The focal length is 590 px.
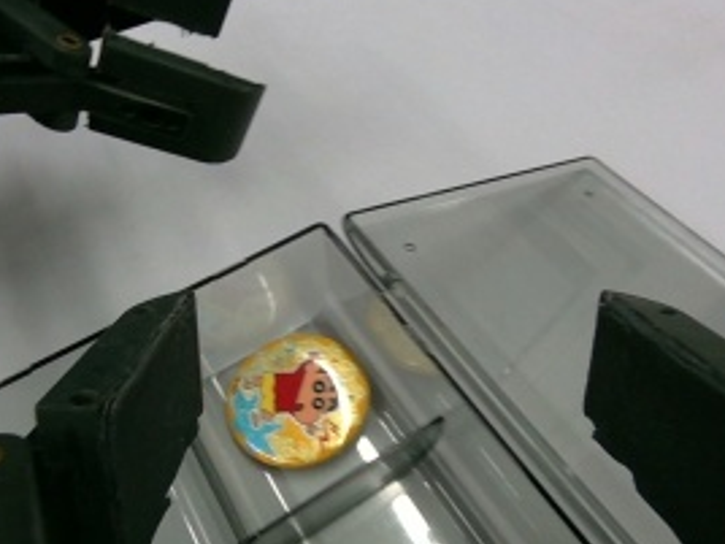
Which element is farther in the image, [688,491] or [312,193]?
[312,193]

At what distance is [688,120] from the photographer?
0.854ft

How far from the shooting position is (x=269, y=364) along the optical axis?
0.186 metres

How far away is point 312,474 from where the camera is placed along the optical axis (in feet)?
0.558

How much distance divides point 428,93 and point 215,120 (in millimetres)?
153

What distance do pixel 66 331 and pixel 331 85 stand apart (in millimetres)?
164

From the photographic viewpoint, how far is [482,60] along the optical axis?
0.292 metres

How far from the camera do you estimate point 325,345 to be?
0.620 ft

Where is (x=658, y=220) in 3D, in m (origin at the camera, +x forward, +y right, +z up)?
(0.226, 0.112, 0.019)

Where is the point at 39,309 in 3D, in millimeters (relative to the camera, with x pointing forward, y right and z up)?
(209, -118, -14)

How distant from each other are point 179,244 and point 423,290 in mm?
95

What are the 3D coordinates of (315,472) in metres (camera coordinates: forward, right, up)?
(0.170, -0.014, -0.059)

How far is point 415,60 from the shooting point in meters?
0.295

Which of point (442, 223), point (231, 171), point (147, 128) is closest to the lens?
point (147, 128)

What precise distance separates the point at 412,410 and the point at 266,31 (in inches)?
8.97

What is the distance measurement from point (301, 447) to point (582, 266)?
0.119 meters

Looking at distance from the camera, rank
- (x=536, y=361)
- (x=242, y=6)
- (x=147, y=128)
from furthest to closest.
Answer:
(x=242, y=6)
(x=536, y=361)
(x=147, y=128)

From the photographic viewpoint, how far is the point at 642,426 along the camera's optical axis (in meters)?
0.084

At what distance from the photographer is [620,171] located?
243 millimetres

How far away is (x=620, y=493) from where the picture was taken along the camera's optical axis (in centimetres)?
16.5

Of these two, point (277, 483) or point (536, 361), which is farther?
point (536, 361)

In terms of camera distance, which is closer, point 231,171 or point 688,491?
point 688,491

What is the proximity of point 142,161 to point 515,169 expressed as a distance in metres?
0.160
